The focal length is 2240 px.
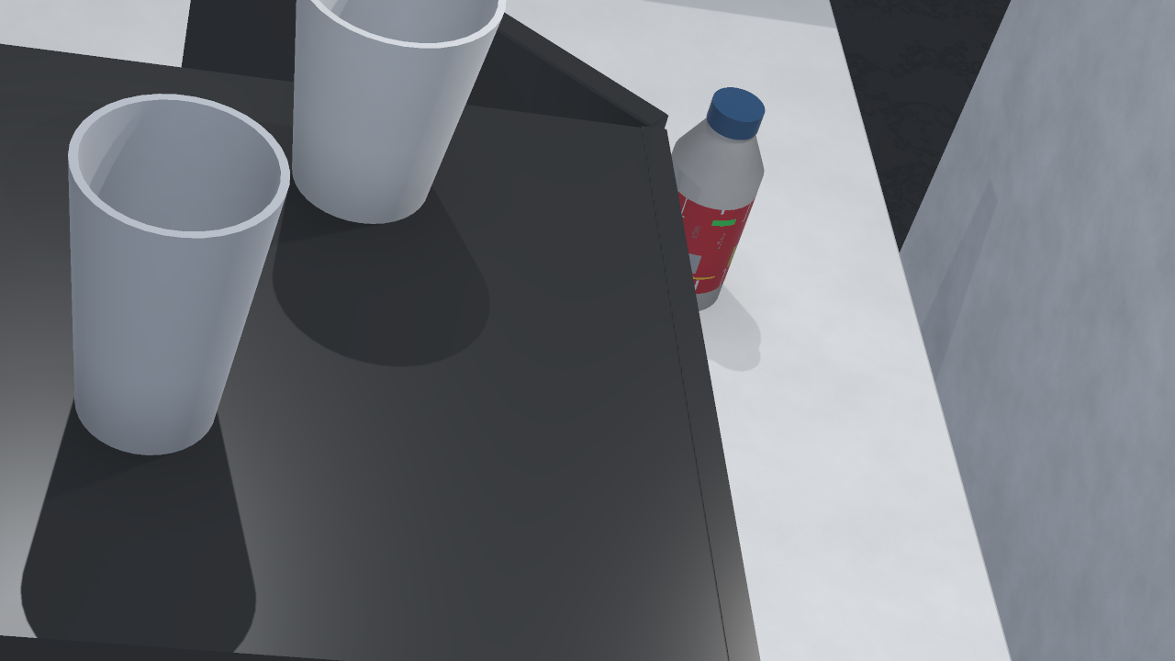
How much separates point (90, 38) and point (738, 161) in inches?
16.22

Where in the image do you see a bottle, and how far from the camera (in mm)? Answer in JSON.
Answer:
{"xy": [718, 184], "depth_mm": 1243}

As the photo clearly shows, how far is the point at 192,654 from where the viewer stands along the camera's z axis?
0.719 metres

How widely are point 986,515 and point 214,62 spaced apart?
73.4 cm

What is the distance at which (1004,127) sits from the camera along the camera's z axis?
165.4 cm

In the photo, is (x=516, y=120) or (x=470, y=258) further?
(x=516, y=120)

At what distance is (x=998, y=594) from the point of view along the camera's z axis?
157.7 cm

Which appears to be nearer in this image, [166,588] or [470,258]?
[166,588]

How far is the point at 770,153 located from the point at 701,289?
6.86 inches

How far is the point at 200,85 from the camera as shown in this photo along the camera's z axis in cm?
92.1

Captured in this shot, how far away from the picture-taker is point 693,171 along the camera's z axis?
4.084 ft

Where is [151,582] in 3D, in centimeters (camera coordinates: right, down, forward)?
(-14.2, 8.2, 73.3)

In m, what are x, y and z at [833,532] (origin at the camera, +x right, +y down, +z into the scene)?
(0.132, 0.108, 1.207)

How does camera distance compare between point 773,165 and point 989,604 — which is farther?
point 773,165

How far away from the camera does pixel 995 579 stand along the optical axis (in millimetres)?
1584

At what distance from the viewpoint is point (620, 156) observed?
3.125ft

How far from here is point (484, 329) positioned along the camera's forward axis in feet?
2.809

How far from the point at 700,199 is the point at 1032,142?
439 millimetres
